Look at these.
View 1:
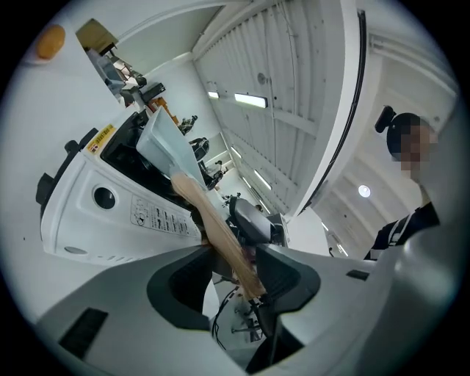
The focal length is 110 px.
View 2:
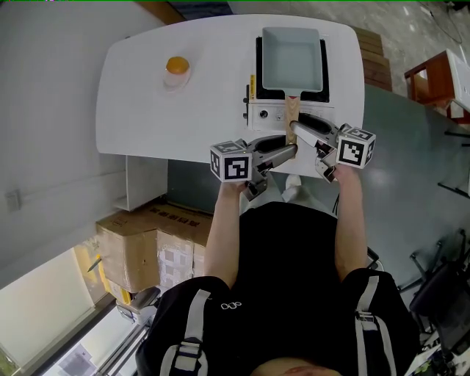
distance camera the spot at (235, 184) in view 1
21.9 ft

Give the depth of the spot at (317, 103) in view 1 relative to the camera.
3.8 ft

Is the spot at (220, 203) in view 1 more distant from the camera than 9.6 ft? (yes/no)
yes

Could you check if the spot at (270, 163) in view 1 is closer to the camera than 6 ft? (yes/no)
no

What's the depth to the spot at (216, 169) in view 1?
12.6 ft

